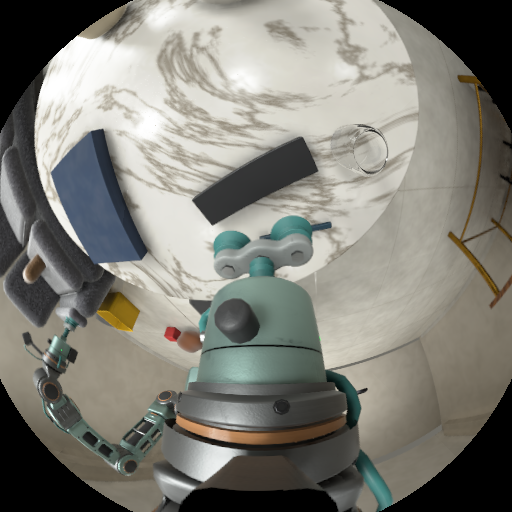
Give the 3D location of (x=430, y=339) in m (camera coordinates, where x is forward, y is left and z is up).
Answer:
(2.154, -4.121, -1.972)

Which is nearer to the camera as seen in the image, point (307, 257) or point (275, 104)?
point (307, 257)

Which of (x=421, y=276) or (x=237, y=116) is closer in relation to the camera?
(x=237, y=116)

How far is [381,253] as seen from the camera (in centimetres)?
94.7

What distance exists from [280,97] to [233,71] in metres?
0.081

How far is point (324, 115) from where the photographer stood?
17.9 cm

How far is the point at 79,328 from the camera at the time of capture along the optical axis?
4.341 feet

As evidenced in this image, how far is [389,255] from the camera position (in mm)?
955

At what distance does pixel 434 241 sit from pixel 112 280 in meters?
2.602

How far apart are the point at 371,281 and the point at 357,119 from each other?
1283 millimetres

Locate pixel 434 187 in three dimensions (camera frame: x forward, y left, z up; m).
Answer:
(0.591, -1.131, 0.434)

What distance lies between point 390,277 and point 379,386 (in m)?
3.870

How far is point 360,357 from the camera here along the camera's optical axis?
2.760 m

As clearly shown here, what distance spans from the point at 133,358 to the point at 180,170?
3.388 meters

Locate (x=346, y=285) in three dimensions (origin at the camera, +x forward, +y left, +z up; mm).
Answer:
(1151, -680, -222)

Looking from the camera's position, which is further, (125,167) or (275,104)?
(125,167)

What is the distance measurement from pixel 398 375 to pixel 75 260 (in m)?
5.951

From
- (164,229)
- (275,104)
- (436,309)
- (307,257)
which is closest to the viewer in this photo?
(307,257)

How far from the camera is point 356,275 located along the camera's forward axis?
1082 mm

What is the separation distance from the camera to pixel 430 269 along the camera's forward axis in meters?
1.049

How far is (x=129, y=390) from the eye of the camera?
1686mm

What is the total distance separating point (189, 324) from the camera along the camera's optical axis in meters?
1.600

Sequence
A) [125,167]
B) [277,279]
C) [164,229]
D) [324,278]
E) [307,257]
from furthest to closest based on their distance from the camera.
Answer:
[324,278]
[164,229]
[125,167]
[307,257]
[277,279]
